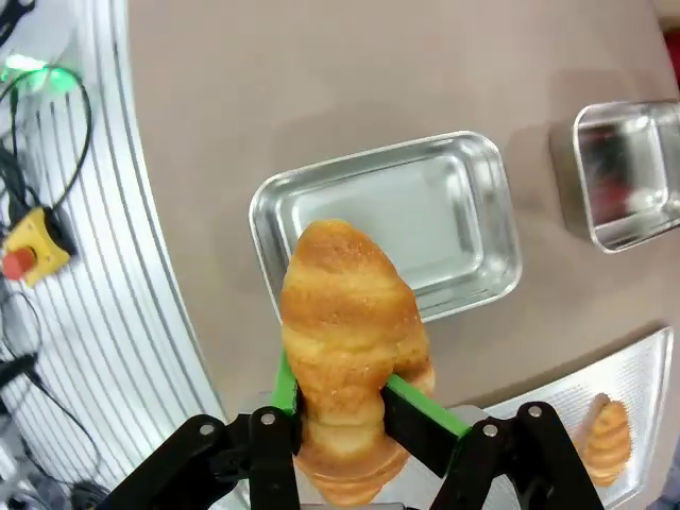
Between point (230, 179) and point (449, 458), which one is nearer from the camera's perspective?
point (449, 458)

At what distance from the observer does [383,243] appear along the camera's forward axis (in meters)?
0.32

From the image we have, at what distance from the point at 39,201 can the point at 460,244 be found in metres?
0.54

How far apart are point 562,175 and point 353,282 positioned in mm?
283

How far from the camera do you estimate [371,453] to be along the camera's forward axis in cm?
11.7

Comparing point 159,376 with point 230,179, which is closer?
point 230,179

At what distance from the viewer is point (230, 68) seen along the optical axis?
0.941ft

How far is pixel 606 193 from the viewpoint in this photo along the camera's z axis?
0.32m

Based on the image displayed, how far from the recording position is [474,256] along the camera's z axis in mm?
319

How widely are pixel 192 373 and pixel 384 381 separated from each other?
436 millimetres

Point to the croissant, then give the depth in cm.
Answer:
(345,324), 11.1 cm

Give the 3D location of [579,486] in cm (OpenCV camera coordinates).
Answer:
(5.8, 5.5, 7.0)

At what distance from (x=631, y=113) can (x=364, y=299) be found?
1.228ft

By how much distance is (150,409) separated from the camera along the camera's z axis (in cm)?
48.8

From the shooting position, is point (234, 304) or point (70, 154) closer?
point (234, 304)

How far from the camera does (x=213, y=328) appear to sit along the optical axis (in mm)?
325

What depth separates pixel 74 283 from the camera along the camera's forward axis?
450mm

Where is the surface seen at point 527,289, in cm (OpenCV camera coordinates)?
(17.6, 2.5, 33.4)
